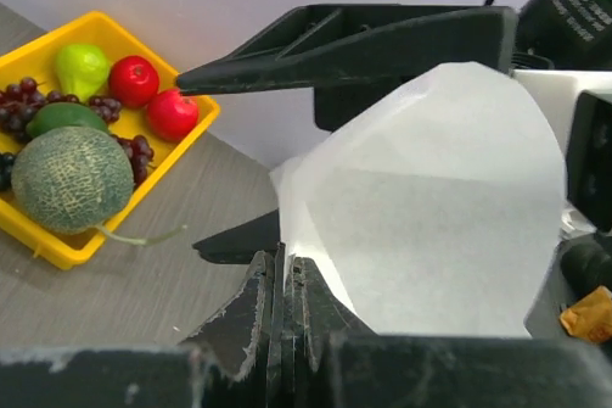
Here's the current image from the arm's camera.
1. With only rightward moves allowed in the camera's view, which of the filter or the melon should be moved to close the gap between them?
the melon
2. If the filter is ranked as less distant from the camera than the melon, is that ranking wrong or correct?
correct
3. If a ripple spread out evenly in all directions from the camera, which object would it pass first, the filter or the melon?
the filter
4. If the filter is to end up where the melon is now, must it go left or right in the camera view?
left
